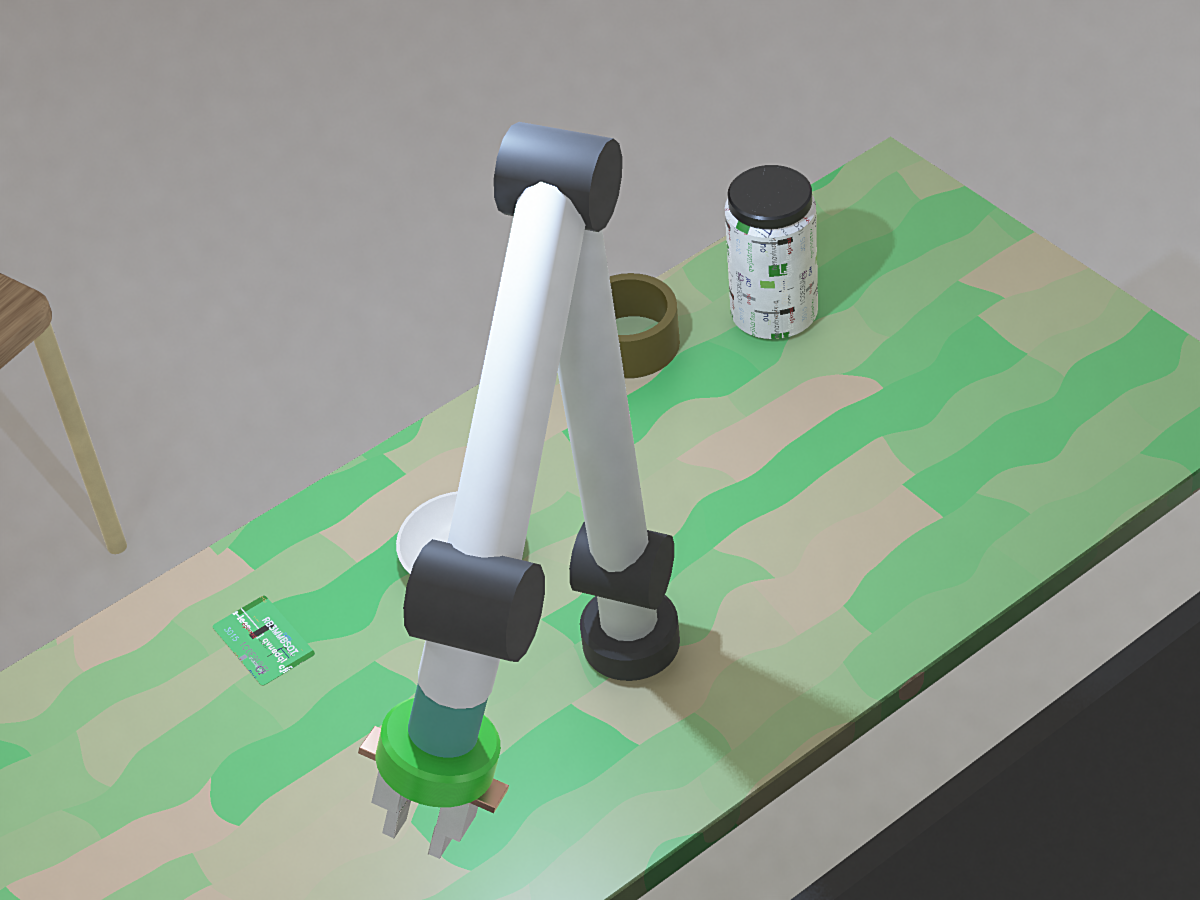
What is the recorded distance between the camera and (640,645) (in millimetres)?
1922

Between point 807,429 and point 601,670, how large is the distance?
1.085 feet

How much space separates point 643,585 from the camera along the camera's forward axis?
185.5cm

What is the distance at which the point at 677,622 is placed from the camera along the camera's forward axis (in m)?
1.94

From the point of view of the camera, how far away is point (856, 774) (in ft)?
9.58

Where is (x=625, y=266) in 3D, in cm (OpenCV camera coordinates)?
(3.9, -28.3, 360.7)

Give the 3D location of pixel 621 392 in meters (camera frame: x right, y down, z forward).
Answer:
(0.016, -0.042, 1.714)

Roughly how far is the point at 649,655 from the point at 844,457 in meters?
0.30

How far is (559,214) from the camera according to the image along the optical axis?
1524mm

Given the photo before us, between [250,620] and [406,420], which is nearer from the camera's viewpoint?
[250,620]

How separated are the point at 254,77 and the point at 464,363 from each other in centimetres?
83.4

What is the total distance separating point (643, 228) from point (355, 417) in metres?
0.57

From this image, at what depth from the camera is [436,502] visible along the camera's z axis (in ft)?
6.78

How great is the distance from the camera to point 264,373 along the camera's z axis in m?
3.51

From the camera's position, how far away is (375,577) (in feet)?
6.70

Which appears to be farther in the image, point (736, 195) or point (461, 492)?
point (736, 195)

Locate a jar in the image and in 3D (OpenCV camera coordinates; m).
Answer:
[772,251], at (0.156, -0.180, 2.120)

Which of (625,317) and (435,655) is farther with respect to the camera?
(625,317)
